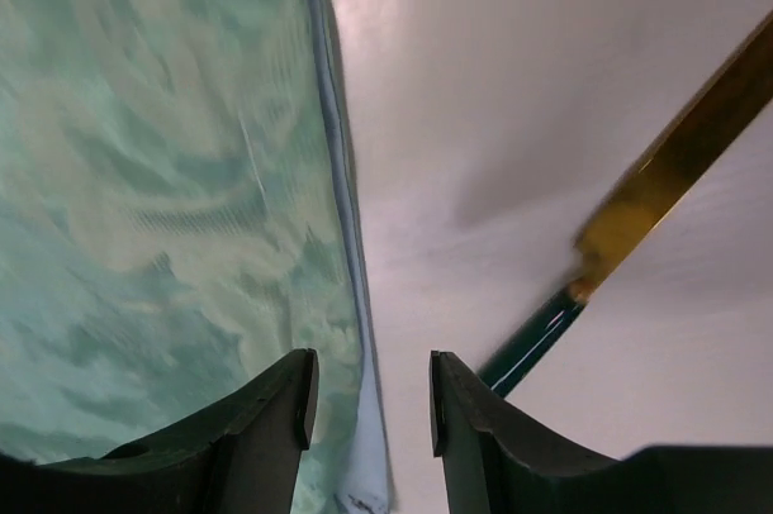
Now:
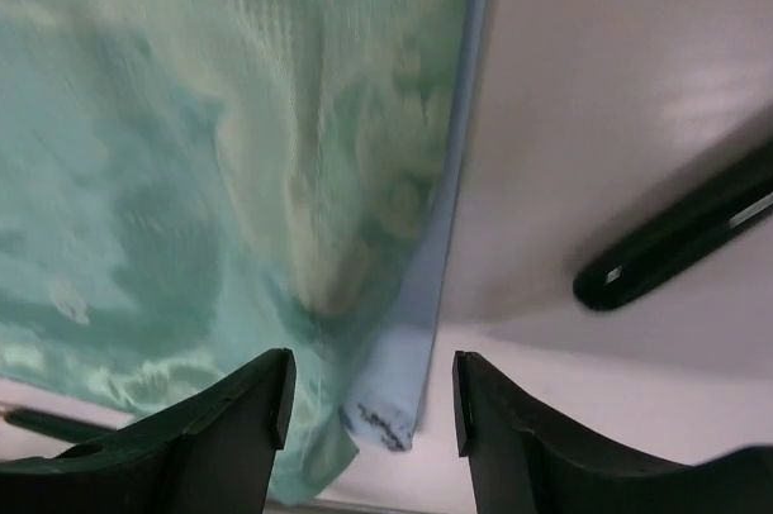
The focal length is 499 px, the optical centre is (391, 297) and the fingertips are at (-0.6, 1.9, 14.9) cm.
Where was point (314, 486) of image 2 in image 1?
out of view
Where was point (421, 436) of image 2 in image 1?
[395, 513]
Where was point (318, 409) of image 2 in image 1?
[317, 501]
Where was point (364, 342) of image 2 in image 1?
[341, 450]
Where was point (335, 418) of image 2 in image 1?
[332, 505]
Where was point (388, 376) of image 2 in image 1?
[364, 473]
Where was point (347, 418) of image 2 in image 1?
[343, 505]
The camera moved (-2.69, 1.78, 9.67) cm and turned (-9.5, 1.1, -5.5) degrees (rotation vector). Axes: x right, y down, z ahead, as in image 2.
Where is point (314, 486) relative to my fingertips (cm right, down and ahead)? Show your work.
In image 1: out of view, so can't triangulate
Depth by eye ≈ 20.6 cm
Right of the camera = (x − centre x) × depth ÷ focal length = (314 − 391) × 20.6 ÷ 499 = -3.2 cm
Down from the camera = (y − centre y) × depth ÷ focal length = (486 − 297) × 20.6 ÷ 499 = 7.8 cm
Offset = (right, down, depth) − fingertips = (-3.2, 7.8, 20.6) − (-0.6, 1.9, 14.9) = (-2.6, 5.9, 5.7) cm
Is that point where the fingertips would close? no
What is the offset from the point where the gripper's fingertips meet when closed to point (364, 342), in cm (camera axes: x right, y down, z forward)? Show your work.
In image 1: (341, 450)
Lens distortion: small
With the camera's turn undone = (341, 450) rotated by (9.5, -1.1, 5.5) degrees = (323, 358)
Shift in x = 323 − 364 = -41 px
Pixels from centre = 323 − 391 = -68 px
Depth = (focal length × move right − pixels from centre × move ahead) ÷ shift = (499 × (-2.69) − (-68) × 9.67) ÷ (-41) = (-1342.31 − (-657.56)) ÷ (-41) = -684.75 ÷ (-41) = 16.7 cm
Right of the camera = (x − centre x) × depth ÷ focal length = (364 − 391) × 16.7 ÷ 499 = -0.9 cm
Down from the camera = (y − centre y) × depth ÷ focal length = (342 − 297) × 16.7 ÷ 499 = 1.5 cm
Offset = (right, down, depth) − fingertips = (-0.9, 1.5, 16.7) − (-0.6, 1.9, 14.9) = (-0.3, -0.4, 1.8) cm
Is that point where the fingertips would close? maybe
